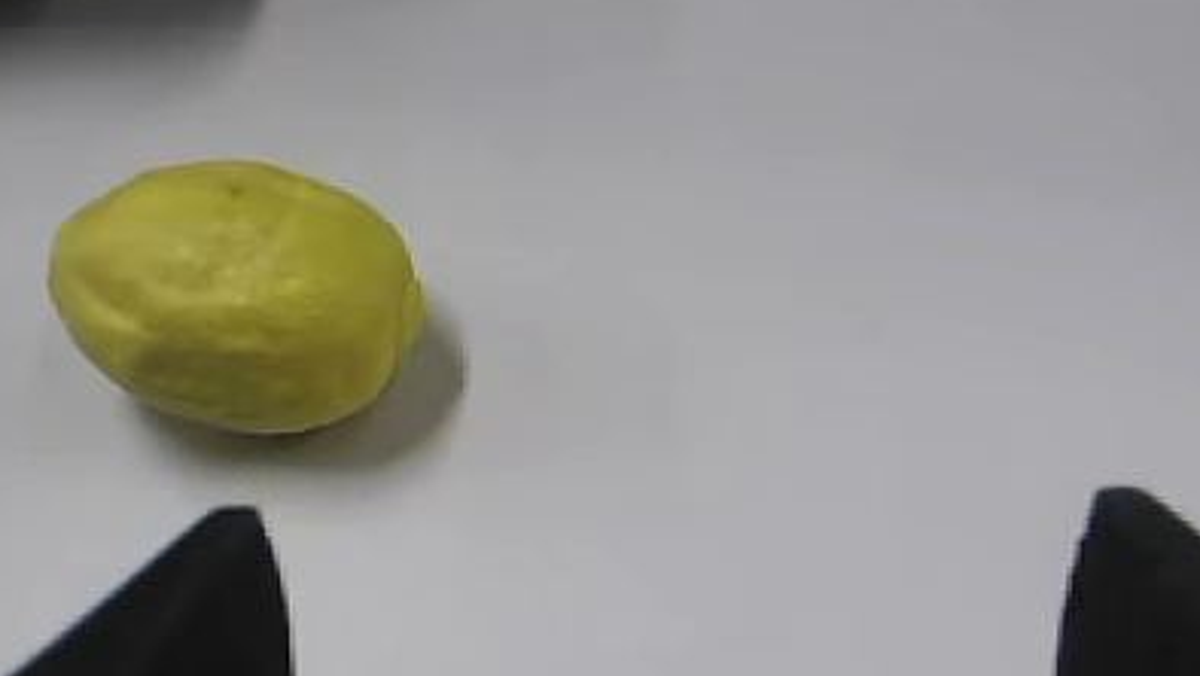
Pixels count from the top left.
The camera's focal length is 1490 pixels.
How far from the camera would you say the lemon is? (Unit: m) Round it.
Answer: Around 0.34 m.
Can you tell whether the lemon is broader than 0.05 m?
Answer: Yes
